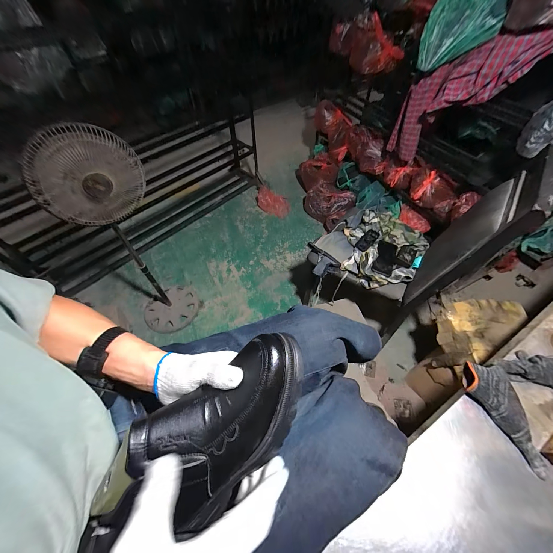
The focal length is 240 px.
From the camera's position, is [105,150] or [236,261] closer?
[105,150]

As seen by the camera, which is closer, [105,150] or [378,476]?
[378,476]

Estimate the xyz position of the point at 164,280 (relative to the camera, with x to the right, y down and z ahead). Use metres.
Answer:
(-0.711, 0.023, 1.499)

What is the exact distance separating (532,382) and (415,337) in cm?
89.5

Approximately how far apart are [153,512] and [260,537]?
10.4cm

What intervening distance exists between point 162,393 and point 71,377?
0.104 m

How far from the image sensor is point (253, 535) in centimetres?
22.4

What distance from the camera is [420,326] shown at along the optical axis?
133.2 centimetres

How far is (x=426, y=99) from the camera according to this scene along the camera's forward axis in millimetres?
1073

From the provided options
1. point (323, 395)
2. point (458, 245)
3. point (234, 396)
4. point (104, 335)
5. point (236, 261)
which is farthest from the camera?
point (236, 261)

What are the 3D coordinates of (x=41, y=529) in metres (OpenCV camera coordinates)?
(-0.226, 0.243, 0.227)

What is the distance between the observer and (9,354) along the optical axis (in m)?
0.238

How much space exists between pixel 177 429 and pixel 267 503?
11.9cm

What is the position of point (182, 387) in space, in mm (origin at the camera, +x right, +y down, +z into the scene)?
(-118, 140, 298)

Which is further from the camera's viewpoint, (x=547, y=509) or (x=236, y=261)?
(x=236, y=261)

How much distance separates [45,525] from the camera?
0.754 feet

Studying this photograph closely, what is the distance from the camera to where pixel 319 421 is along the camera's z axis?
0.364 m

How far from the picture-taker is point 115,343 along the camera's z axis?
33.7 centimetres

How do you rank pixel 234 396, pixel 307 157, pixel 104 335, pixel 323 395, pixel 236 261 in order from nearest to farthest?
1. pixel 234 396
2. pixel 104 335
3. pixel 323 395
4. pixel 236 261
5. pixel 307 157

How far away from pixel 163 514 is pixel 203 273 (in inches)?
54.14

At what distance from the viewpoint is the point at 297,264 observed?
61.11 inches

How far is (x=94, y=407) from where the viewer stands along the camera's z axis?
0.974 ft

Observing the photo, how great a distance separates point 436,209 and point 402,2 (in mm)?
945
